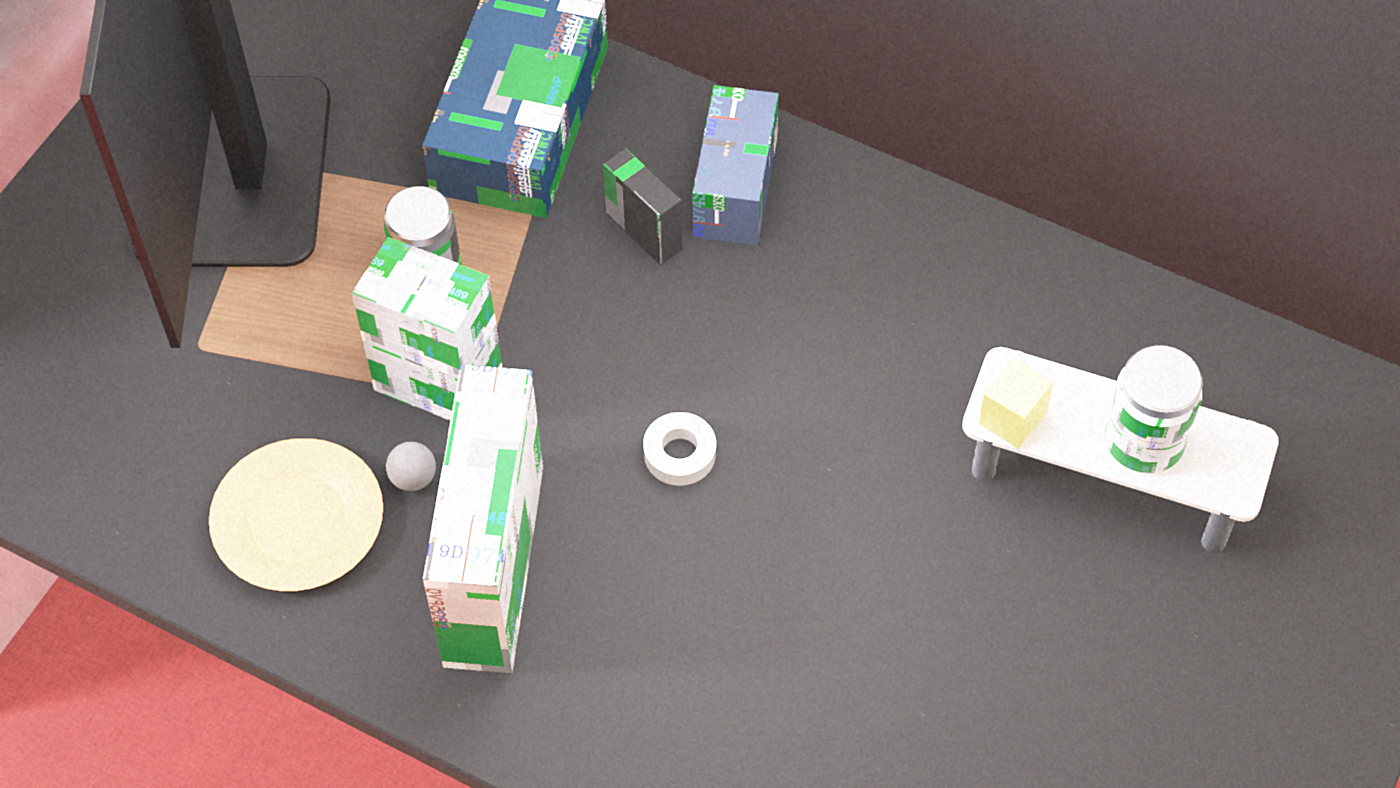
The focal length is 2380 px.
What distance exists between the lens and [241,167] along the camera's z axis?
7.249 feet

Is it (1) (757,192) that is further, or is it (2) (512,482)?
(1) (757,192)

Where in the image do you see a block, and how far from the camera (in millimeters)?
[1015,402], 1984 millimeters

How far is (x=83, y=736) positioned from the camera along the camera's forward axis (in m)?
2.74

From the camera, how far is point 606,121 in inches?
90.26

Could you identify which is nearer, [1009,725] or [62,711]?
[1009,725]

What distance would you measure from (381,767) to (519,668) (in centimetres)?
77.7

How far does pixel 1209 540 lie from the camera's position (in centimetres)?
203.5

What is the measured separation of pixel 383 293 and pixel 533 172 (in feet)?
0.78

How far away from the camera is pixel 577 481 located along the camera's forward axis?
2087mm

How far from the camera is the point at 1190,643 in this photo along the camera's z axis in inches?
78.87

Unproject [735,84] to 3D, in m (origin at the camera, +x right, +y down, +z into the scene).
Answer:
(0.039, -0.338, 2.605)

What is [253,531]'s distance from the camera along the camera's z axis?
2.06 m

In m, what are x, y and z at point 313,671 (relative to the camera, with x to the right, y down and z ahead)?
(-0.323, 0.232, 1.994)

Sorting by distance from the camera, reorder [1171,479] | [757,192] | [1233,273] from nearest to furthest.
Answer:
[1171,479]
[757,192]
[1233,273]

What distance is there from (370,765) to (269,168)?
790 millimetres

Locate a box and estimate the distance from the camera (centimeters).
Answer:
[516,102], 220.8 centimeters

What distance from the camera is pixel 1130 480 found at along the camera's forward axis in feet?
6.58

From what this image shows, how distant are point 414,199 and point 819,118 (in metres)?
0.61
